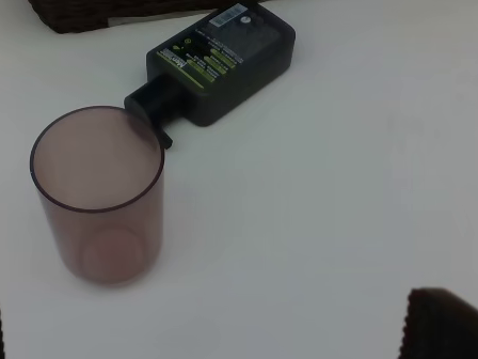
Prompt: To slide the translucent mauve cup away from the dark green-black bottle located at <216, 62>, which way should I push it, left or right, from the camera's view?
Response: left

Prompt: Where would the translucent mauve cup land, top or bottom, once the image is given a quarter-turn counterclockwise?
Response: bottom

